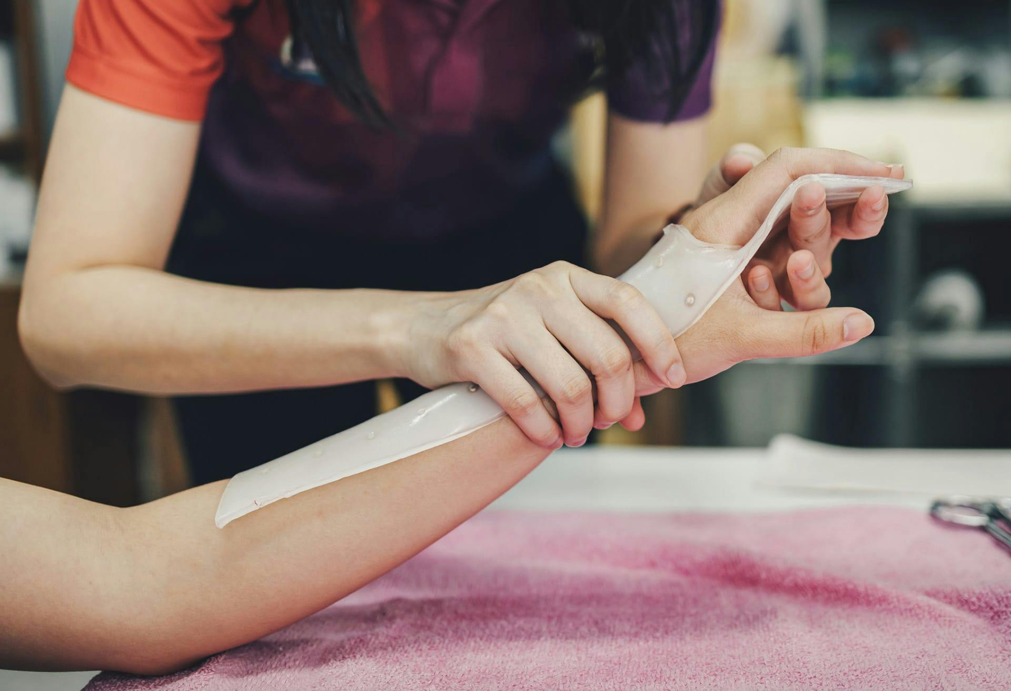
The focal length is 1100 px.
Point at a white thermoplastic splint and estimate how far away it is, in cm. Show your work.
Pixel: (467, 408)
Edge pixels: (215, 519), (907, 180)
Apparent size = sqrt((907 - 215)^2 + (519 - 180)^2) = 771 px
True size: about 38.0 cm
Depth = focal length * true size / apparent size = 1100 * 38.0 / 771 = 54.2 cm
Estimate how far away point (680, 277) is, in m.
0.548
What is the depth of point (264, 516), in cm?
54.7
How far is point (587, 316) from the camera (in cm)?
51.8
